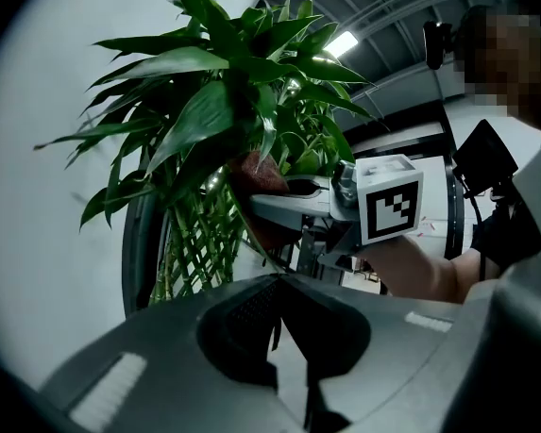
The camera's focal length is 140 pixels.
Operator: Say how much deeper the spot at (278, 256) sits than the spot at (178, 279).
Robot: 350.6 centimeters
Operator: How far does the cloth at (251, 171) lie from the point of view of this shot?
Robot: 15.1 centimeters
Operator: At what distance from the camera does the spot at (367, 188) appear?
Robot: 9.6 centimeters
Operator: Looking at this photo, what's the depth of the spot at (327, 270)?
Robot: 216.1 centimeters
